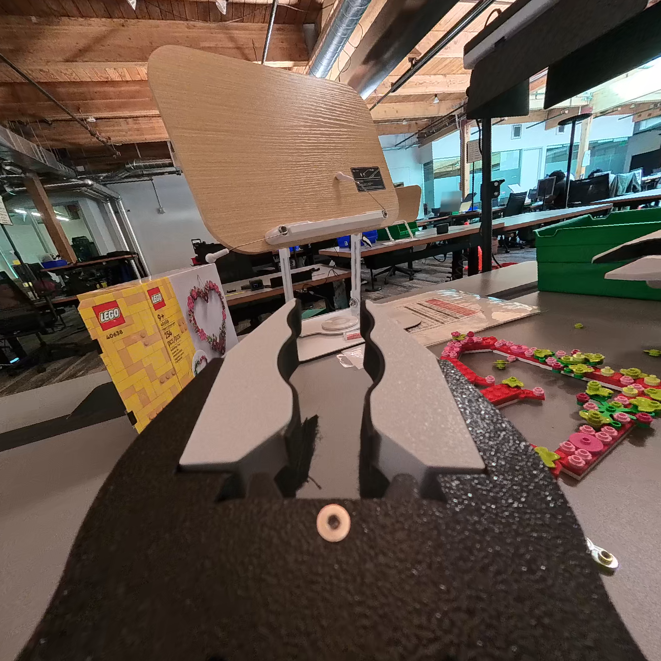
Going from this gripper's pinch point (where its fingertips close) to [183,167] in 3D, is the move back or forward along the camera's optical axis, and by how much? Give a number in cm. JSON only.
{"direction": "forward", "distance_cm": 14.3}

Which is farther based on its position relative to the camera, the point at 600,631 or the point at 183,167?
the point at 183,167

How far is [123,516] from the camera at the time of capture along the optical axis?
54mm

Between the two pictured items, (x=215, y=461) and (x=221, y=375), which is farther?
(x=221, y=375)

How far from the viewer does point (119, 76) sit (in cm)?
399.9

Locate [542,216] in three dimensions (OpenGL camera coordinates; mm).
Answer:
(1761, 952, -2305)

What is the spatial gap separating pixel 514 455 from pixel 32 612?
246mm

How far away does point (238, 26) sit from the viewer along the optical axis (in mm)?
3424

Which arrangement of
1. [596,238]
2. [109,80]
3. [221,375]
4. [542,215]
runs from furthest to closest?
1. [109,80]
2. [542,215]
3. [596,238]
4. [221,375]

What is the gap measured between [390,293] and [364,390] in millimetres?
3602

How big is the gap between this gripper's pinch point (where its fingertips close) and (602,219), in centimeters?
67.8

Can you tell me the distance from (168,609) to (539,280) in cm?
59.4

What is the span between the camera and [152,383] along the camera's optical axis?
0.256m

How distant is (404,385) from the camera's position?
8.4 centimetres

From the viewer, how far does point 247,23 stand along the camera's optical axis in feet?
11.292

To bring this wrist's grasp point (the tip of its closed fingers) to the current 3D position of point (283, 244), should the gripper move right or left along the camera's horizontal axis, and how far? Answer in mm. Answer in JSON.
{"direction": "left", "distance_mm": 59}

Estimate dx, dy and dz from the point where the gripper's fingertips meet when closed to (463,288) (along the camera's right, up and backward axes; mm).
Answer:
(279, 73, -432)

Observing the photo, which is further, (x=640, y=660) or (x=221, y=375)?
(x=221, y=375)

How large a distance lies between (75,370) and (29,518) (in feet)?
12.029

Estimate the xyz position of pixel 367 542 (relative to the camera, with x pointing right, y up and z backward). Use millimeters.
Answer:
(6, -36, -47)

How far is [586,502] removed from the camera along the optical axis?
153 millimetres

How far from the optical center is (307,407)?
0.908 ft

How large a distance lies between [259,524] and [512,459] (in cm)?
5.7

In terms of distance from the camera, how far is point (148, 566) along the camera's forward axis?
0.146ft

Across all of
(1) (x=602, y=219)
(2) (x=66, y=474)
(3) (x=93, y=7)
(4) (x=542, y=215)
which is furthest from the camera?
(3) (x=93, y=7)

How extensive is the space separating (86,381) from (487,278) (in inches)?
30.75

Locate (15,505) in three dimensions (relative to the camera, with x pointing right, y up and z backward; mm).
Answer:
(-247, -138, -217)
